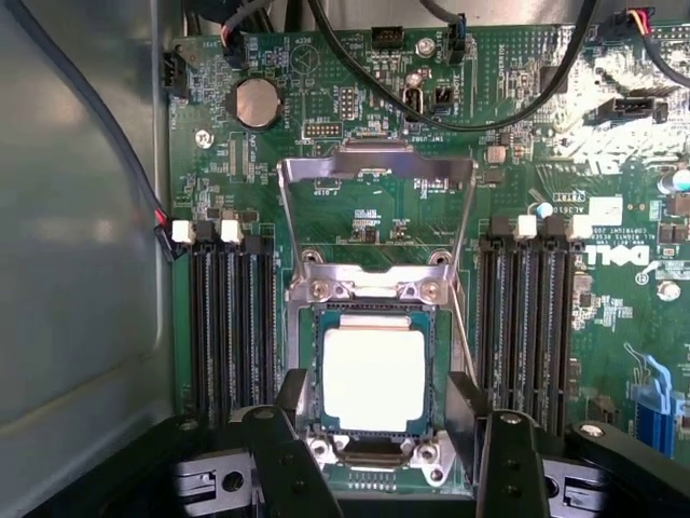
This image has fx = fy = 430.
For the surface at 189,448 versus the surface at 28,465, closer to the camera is the surface at 189,448.
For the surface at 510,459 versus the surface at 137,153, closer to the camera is the surface at 510,459.
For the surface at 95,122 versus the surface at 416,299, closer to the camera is the surface at 95,122.
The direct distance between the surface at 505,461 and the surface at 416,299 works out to ten centimetres.
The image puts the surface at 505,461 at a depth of eight centimetres.
